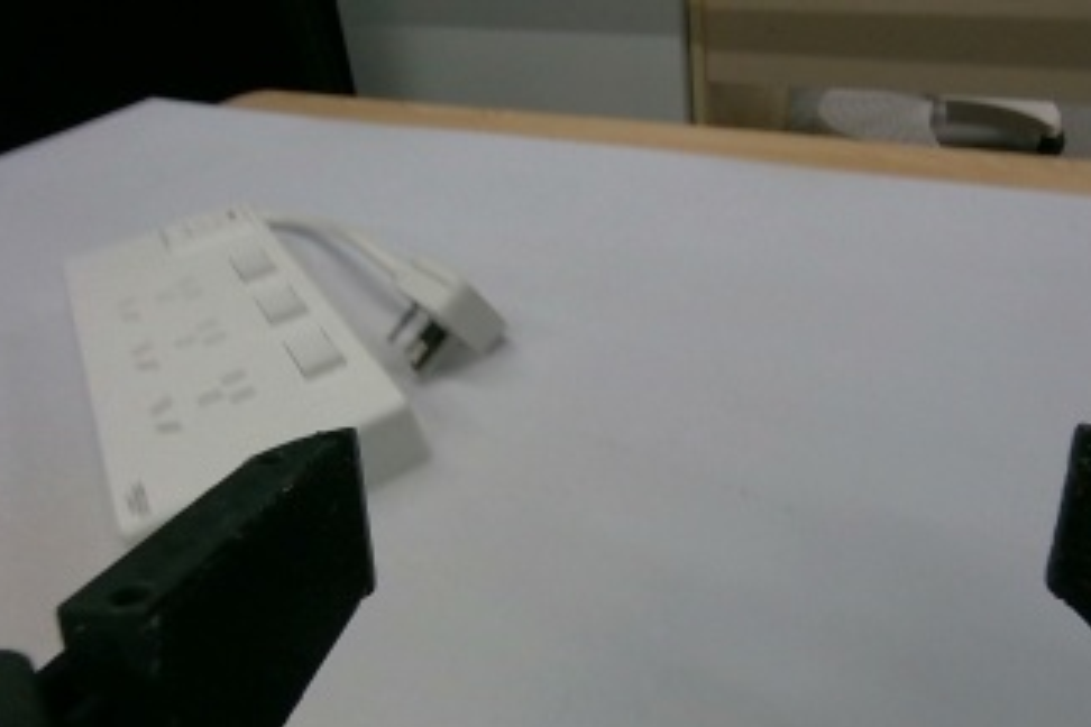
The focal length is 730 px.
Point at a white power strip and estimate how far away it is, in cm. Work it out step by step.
Location: (230, 365)
Opposite edges: (92, 396), (351, 333)
Size in the image = √((351 − 92)² + (396 − 333)²) = 267 px
Real size ≈ 8.7 cm
Depth = focal length × real size / size in the image = 730 × 8.7 / 267 = 23.8 cm
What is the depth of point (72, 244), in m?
0.407
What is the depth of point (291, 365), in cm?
24.9
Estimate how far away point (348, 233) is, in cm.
32.9
